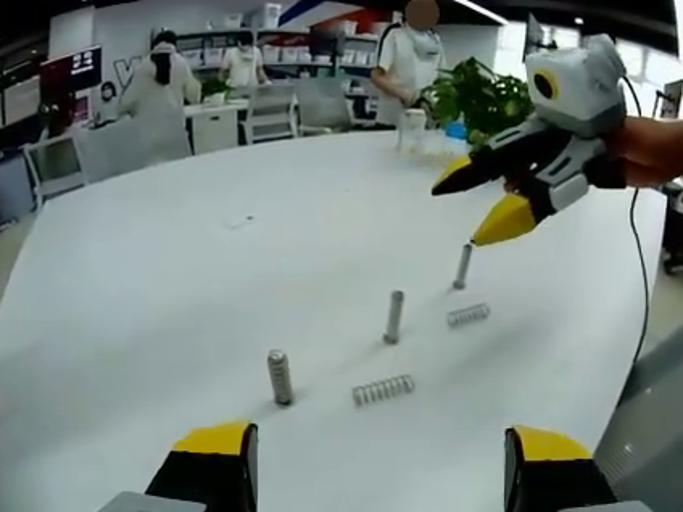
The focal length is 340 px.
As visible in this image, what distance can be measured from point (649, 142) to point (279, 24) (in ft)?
21.598

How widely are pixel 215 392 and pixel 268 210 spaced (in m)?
0.402

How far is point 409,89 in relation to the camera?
5.137 ft

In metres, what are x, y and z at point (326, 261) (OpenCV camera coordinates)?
(-0.021, 0.008, 0.464)

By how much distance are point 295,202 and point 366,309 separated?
0.342 m

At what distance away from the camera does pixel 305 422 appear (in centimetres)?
25.0

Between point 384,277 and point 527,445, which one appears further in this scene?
point 384,277

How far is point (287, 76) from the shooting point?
5.361 m

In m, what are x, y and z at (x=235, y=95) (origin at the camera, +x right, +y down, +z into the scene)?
(-1.198, -1.747, 3.334)

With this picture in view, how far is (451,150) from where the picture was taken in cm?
118.9

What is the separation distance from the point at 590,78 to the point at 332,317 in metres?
0.333

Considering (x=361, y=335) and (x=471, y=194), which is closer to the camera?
(x=361, y=335)

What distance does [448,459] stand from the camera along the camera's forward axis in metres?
0.216

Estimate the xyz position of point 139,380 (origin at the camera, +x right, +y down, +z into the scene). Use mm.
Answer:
(-200, 115, 272)

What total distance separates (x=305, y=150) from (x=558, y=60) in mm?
935

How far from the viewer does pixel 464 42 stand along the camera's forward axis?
17.528ft

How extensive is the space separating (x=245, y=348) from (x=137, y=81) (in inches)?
97.23

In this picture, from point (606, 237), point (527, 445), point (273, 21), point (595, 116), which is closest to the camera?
point (527, 445)

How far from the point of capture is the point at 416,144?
1058mm

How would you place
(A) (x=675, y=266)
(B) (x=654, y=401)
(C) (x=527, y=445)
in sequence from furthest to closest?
(A) (x=675, y=266)
(B) (x=654, y=401)
(C) (x=527, y=445)

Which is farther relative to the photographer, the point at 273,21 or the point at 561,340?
the point at 273,21

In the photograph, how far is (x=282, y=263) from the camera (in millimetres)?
458

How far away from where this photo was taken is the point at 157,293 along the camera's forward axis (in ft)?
1.283
